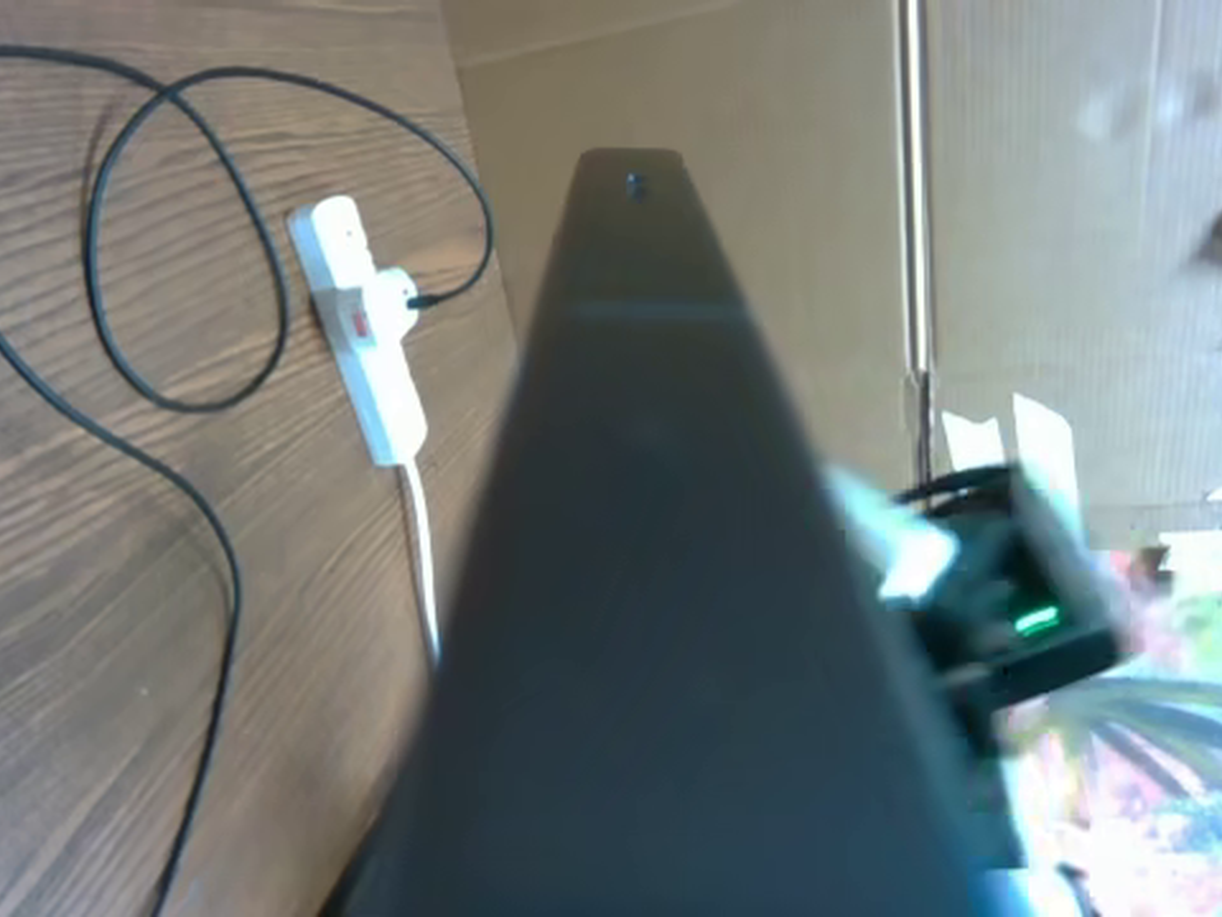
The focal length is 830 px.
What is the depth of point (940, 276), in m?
0.820
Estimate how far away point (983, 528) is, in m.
0.262
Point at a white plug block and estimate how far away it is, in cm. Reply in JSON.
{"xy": [360, 294], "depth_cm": 58.1}
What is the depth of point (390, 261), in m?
0.707
